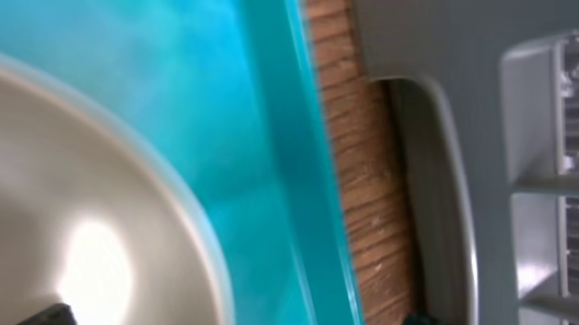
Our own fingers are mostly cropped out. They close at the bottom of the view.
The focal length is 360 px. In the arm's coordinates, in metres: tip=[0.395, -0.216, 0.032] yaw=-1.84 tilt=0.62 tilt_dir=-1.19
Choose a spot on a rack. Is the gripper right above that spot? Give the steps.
Rack: pixel (545, 164)
Where the gripper would land: (185, 282)
Gap right in the picture ~ 0.113 m
Gap up in the picture ~ 0.044 m
Picture right, in the arm's axes = (cos(yaw), sin(yaw)) = (cos(-1.84), sin(-1.84)) = (-0.266, -0.964)
Picture up, in the arm's axes = (-sin(yaw), cos(yaw)) = (0.964, -0.266)
Move = gap right * picture right + gap up * picture up = 0.113 * (-0.266, -0.964) + 0.044 * (0.964, -0.266) = (0.012, -0.121) m
New position = tip + move = (0.395, -0.216) + (0.012, -0.121) = (0.407, -0.337) m
Distance to move = sqrt(0.012**2 + (-0.121)**2) = 0.122 m
Lined up (within 0.02 m)? 0.122 >= 0.02, so no
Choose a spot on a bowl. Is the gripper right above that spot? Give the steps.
Bowl: pixel (19, 219)
Where the gripper would land: (185, 282)
Gap right in the picture ~ -0.050 m
Gap up in the picture ~ 0.026 m
Picture right, in the arm's axes = (cos(yaw), sin(yaw)) = (cos(-1.84), sin(-1.84)) = (-0.266, -0.964)
Picture up, in the arm's axes = (-sin(yaw), cos(yaw)) = (0.964, -0.266)
Move = gap right * picture right + gap up * picture up = -0.050 * (-0.266, -0.964) + 0.026 * (0.964, -0.266) = (0.038, 0.041) m
New position = tip + move = (0.395, -0.216) + (0.038, 0.041) = (0.433, -0.175) m
Distance to move = sqrt(0.038**2 + 0.041**2) = 0.056 m
Lined up (within 0.02 m)? 0.056 >= 0.02, so no
